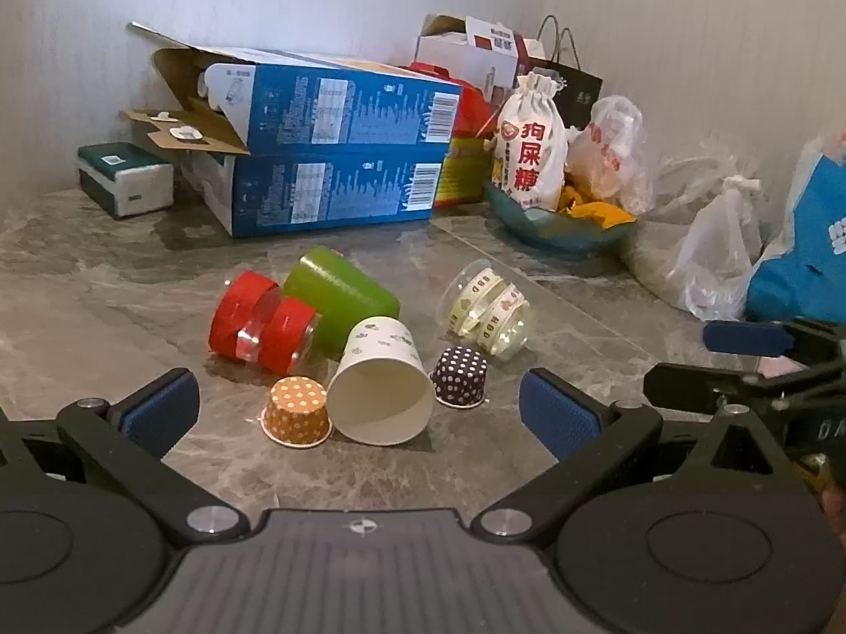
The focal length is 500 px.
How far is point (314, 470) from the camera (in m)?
0.294
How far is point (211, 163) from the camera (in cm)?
58.5
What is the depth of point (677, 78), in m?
0.840
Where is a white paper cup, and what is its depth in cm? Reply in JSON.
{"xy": [382, 395], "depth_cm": 30.8}
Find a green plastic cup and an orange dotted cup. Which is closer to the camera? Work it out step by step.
Green plastic cup: at (326, 281), depth ≈ 38.7 cm
Orange dotted cup: at (293, 419), depth ≈ 30.2 cm
Depths: 30.2 < 38.7
Closer: orange dotted cup
